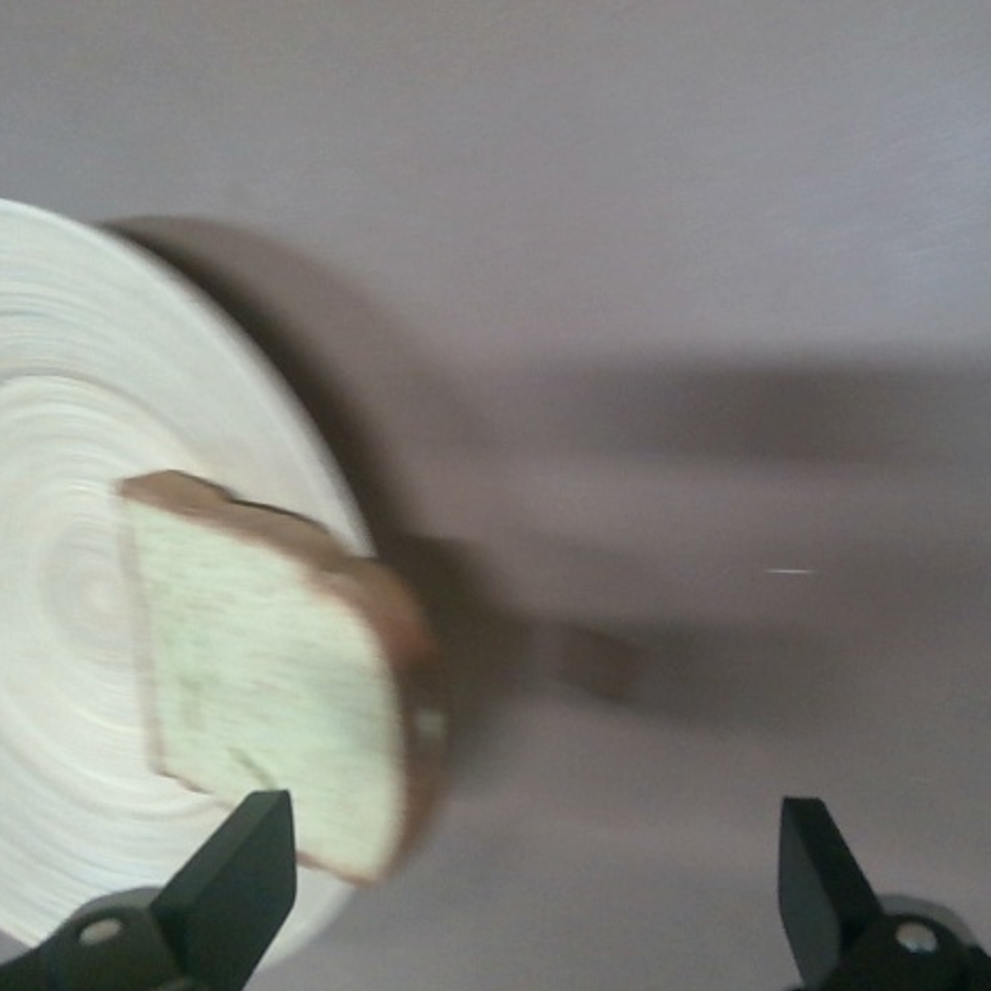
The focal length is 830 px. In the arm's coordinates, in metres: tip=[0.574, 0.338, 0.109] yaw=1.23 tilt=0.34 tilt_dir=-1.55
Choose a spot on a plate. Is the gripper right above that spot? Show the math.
Plate: at (73, 372)
Where the gripper would land: (671, 624)
Gap right in the picture: about -0.219 m
Gap up in the picture: about 0.080 m
Picture right, in the arm's axes = (cos(yaw), sin(yaw)) = (cos(1.23), sin(1.23)) = (0.334, 0.942)
Picture up, in the arm's axes = (-sin(yaw), cos(yaw)) = (-0.942, 0.334)
Move = gap right * picture right + gap up * picture up = -0.219 * (0.334, 0.942) + 0.080 * (-0.942, 0.334) = (-0.149, -0.180) m
Target = tip + move = (0.574, 0.338) + (-0.149, -0.180) = (0.425, 0.158) m
Distance to move = sqrt((-0.149)^2 + (-0.180)^2) = 0.234 m
Lined up (within 0.02 m)? 0.234 >= 0.02, so no
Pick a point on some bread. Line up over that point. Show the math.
Bread: at (287, 639)
Where the gripper would land: (671, 624)
Gap right in the picture: about -0.101 m
Gap up in the picture: about 0.007 m
Picture right, in the arm's axes = (cos(yaw), sin(yaw)) = (cos(1.23), sin(1.23)) = (0.334, 0.942)
Picture up, in the arm's axes = (-sin(yaw), cos(yaw)) = (-0.942, 0.334)
Move = gap right * picture right + gap up * picture up = -0.101 * (0.334, 0.942) + 0.007 * (-0.942, 0.334) = (-0.040, -0.093) m
Target = tip + move = (0.574, 0.338) + (-0.040, -0.093) = (0.534, 0.245) m
Distance to move = sqrt((-0.040)^2 + (-0.093)^2) = 0.101 m
Lined up before the move (within 0.02 m)? 0.101 >= 0.02, so no
